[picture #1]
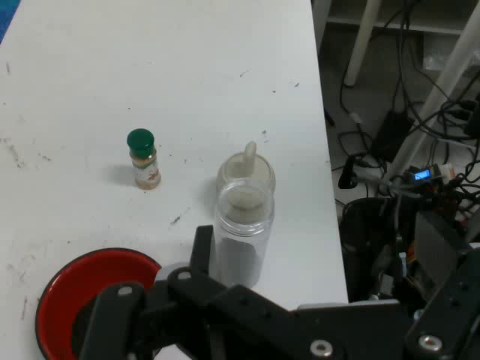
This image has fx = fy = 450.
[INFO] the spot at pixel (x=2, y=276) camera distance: 59.6 centimetres
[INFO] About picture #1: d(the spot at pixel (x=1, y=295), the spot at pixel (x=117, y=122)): 31.4 centimetres
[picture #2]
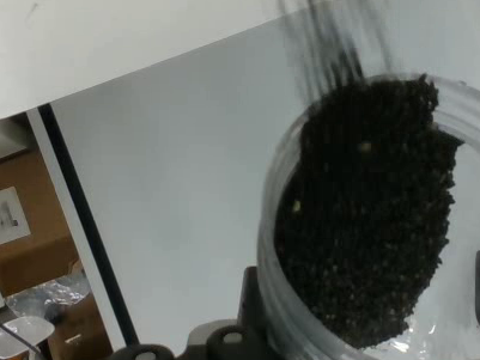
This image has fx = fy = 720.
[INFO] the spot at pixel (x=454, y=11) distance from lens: 108.8 centimetres
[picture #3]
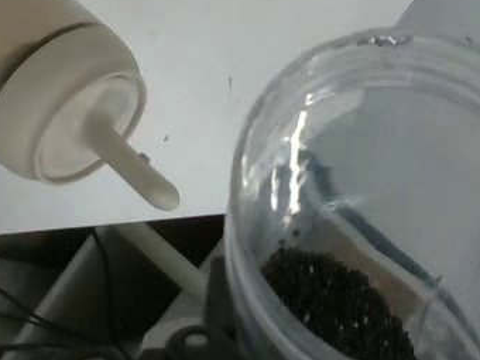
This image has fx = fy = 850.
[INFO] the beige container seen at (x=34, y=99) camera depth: 37.0 centimetres
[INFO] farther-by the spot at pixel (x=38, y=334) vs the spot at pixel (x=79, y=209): 90.7 centimetres
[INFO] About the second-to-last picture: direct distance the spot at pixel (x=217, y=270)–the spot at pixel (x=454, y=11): 53.3 centimetres
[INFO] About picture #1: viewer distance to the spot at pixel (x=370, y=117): 153.5 centimetres
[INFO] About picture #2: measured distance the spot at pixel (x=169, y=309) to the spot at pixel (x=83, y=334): 82.8 centimetres
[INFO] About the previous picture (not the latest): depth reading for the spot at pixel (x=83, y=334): 189.2 centimetres
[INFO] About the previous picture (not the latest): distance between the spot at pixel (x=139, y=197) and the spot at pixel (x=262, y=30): 32.2 centimetres
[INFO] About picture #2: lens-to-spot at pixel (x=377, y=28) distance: 111.2 centimetres
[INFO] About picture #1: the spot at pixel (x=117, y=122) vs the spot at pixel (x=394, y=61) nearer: The spot at pixel (x=117, y=122)
